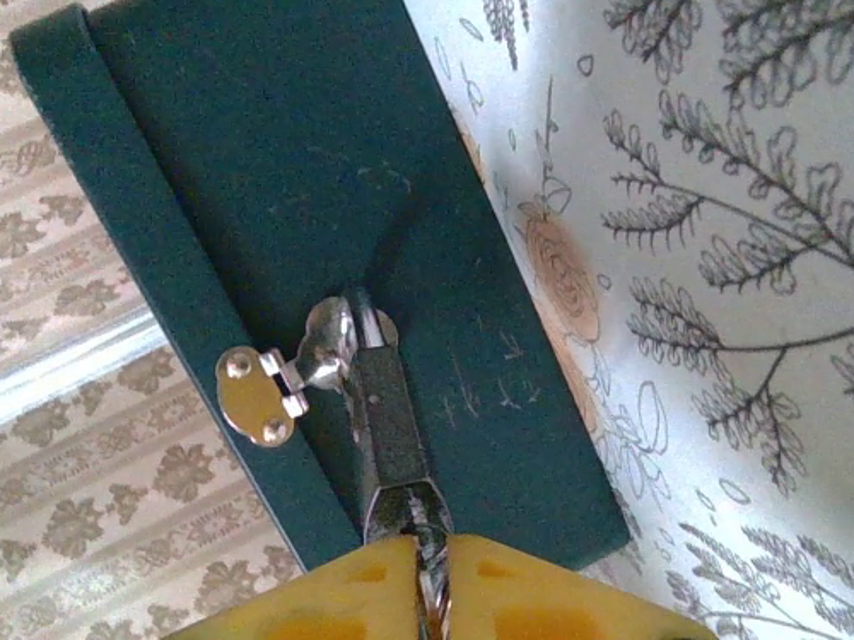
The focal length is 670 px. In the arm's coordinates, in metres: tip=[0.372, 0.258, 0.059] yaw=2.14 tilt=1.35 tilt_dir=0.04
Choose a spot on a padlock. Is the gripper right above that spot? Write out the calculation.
Padlock: at (390, 413)
Spot straight below the gripper: (711, 433)
Offset right in the image ≈ -0.023 m
Offset up in the image ≈ -0.012 m (measured in the arm's xy plane; from this camera angle, the point appears above the landing spot)
Image right, in the arm's axes = (cos(yaw), sin(yaw)) = (cos(2.14), sin(2.14)) = (-0.539, 0.842)
Image up, in the arm's axes = (-sin(yaw), cos(yaw)) = (-0.842, -0.539)
Move = offset right × image right + offset up × image up = -0.023 × (-0.539, 0.842) + (-0.012) × (-0.842, -0.539) = (0.023, -0.013) m
Goal = tip + move = (0.372, 0.258) + (0.023, -0.013) = (0.395, 0.245) m
Length of the move = √(0.023² + (-0.013)²) = 0.026 m
Lined up (within 0.02 m)? 0.026 ≥ 0.02, so no
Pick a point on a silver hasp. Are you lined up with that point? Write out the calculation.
Silver hasp: at (262, 395)
Spot straight below the gripper: (711, 433)
Offset right in the image ≈ -0.037 m
Offset up in the image ≈ -0.036 m (measured in the arm's xy plane; from this camera angle, the point appears above the landing spot)
Image right, in the arm's axes = (cos(yaw), sin(yaw)) = (cos(2.14), sin(2.14)) = (-0.539, 0.842)
Image up, in the arm's axes = (-sin(yaw), cos(yaw)) = (-0.842, -0.539)
Move = offset right × image right + offset up × image up = -0.037 × (-0.539, 0.842) + (-0.036) × (-0.842, -0.539) = (0.050, -0.012) m
Goal = tip + move = (0.372, 0.258) + (0.050, -0.012) = (0.422, 0.246) m
Length of the move = √(0.050² + (-0.012)²) = 0.051 m
Lined up (within 0.02 m)? 0.051 ≥ 0.02, so no
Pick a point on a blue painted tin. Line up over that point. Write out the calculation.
Blue painted tin: at (316, 166)
Spot straight below the gripper: (711, 433)
Offset right in the image ≈ -0.075 m
Offset up in the image ≈ -0.036 m (measured in the arm's xy plane; from this camera angle, the point appears above the landing spot)
Image right, in the arm's axes = (cos(yaw), sin(yaw)) = (cos(2.14), sin(2.14)) = (-0.539, 0.842)
Image up, in the arm's axes = (-sin(yaw), cos(yaw)) = (-0.842, -0.539)
Move = offset right × image right + offset up × image up = -0.075 × (-0.539, 0.842) + (-0.036) × (-0.842, -0.539) = (0.071, -0.044) m
Goal = tip + move = (0.372, 0.258) + (0.071, -0.044) = (0.443, 0.214) m
Length of the move = √(0.071² + (-0.044)²) = 0.084 m
Already lined up (within 0.02 m)? 0.084 ≥ 0.02, so no
